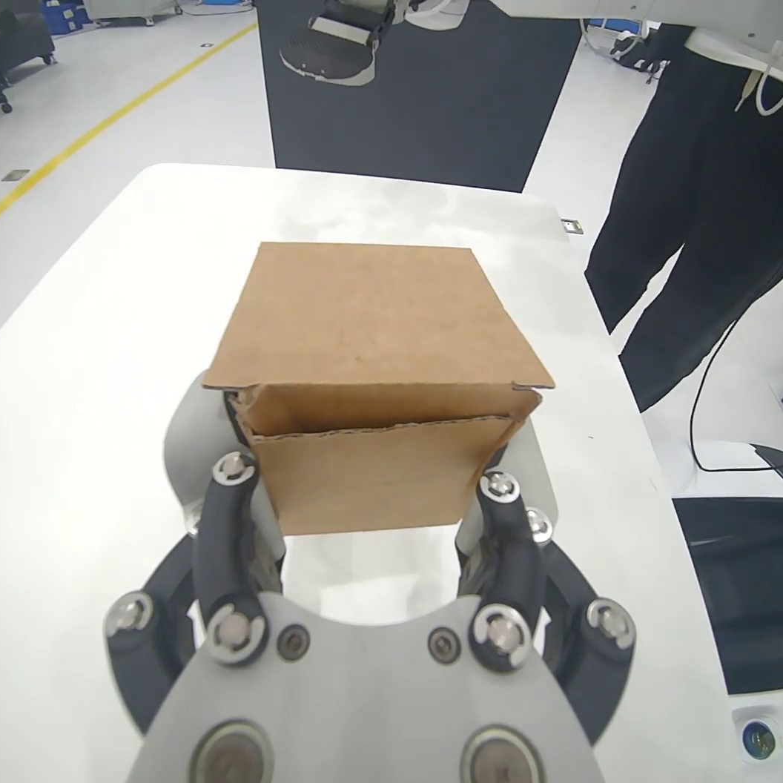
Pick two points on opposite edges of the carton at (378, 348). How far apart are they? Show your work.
Real size ≈ 10.8 cm
Edge pixels: (378, 245), (378, 529)
Size in pixels = 529 − 245 = 284 px
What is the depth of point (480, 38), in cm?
73.6
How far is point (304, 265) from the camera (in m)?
0.124
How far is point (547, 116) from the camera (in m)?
0.852
